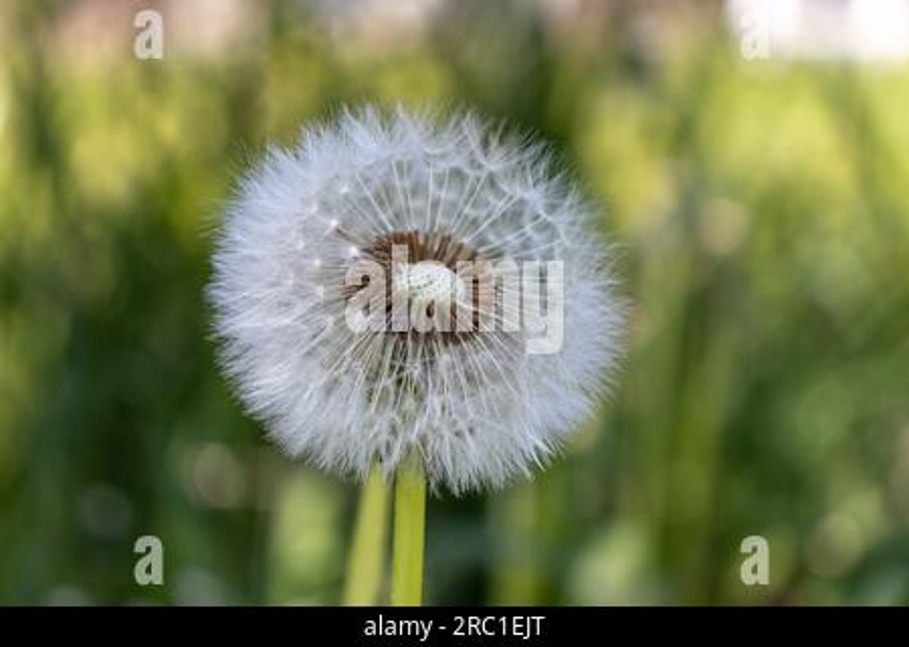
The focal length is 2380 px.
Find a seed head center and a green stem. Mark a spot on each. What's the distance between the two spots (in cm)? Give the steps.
Seed head center: pixel (429, 284), depth: about 25.4 cm
Green stem: pixel (409, 534), depth: about 25.0 cm
Gap in the image plane: about 2.7 cm
Depth gap = 25.4 - 25.0 = 0.4 cm
Total distance = sqrt(gap in the image plane^2 + depth gap^2) = sqrt(2.7^2 + 0.4^2) = 2.7 cm
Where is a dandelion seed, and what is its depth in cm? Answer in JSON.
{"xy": [386, 368], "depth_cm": 26.2}
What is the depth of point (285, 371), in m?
0.265
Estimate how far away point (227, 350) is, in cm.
25.9
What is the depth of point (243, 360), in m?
0.260
